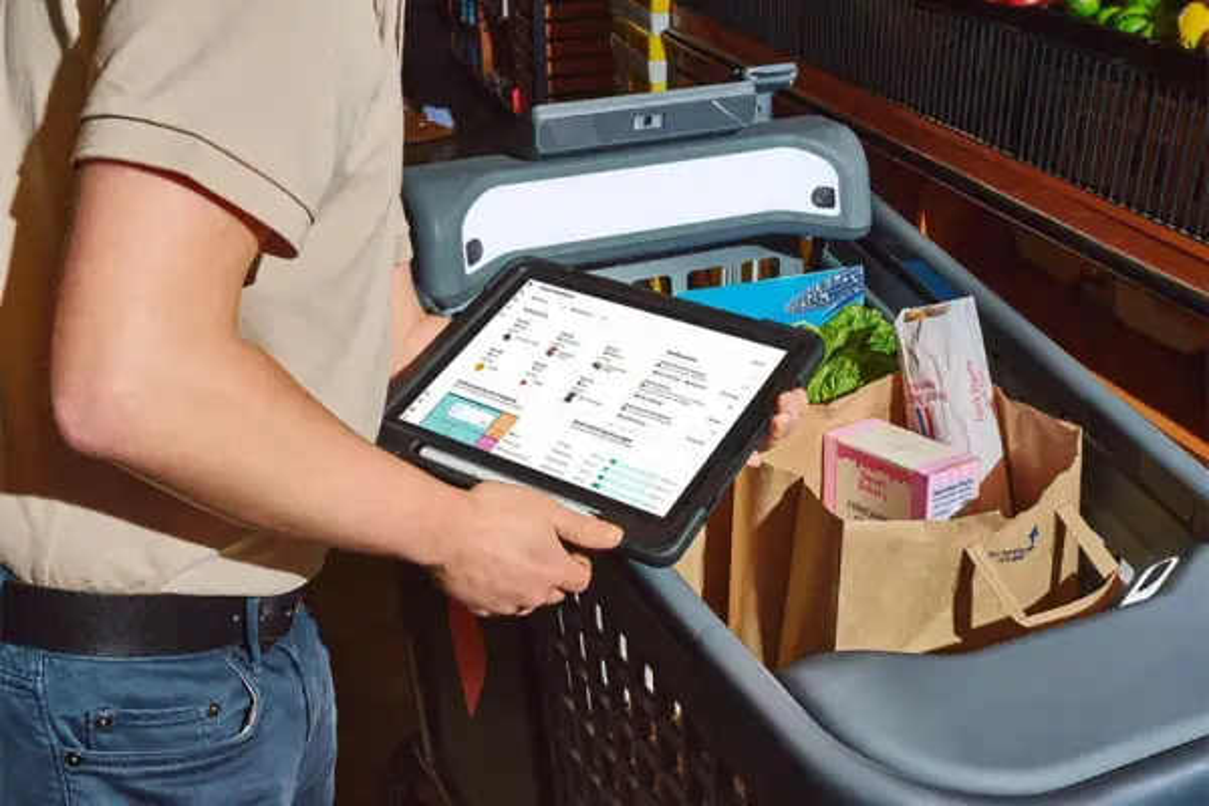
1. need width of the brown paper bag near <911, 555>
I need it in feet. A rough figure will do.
1 ft
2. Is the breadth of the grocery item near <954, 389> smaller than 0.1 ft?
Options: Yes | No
No
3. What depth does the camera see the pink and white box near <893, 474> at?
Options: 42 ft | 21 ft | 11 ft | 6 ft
6 ft
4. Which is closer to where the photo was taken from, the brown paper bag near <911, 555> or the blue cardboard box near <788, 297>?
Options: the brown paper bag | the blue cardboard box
the brown paper bag
